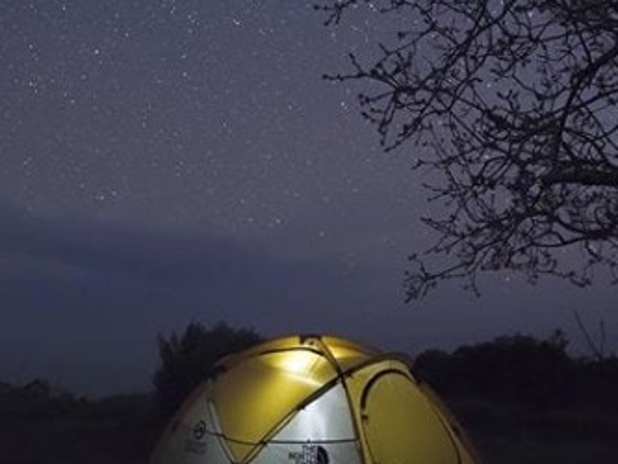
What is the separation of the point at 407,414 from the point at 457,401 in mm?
5608

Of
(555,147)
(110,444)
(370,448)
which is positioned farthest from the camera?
(110,444)

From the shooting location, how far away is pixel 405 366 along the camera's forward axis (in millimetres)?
10802

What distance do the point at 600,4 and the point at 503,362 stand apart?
10.2 meters

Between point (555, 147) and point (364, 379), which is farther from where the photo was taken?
point (364, 379)

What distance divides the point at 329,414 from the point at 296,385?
1.71 ft

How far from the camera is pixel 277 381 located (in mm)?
10427

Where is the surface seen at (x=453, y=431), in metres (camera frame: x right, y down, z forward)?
(1.49, 2.05, 10.64)

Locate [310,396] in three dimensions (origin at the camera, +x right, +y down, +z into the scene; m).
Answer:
(0.02, 1.60, 10.05)

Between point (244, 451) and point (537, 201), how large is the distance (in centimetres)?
407

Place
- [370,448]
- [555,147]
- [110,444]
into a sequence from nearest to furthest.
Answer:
1. [555,147]
2. [370,448]
3. [110,444]

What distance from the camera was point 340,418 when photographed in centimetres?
993

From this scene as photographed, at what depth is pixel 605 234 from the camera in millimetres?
8672

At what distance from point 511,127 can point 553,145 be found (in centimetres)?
36

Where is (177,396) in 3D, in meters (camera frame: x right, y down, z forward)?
(-1.83, 2.28, 14.36)

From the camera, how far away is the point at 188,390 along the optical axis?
14265mm

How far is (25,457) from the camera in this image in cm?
1217

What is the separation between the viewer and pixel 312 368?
10407mm

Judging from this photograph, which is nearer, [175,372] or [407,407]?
[407,407]

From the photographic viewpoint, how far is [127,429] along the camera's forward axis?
1419 centimetres

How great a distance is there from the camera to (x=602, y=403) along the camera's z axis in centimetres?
1547

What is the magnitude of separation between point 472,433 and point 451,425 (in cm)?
329

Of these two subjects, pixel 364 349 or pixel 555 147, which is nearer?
pixel 555 147
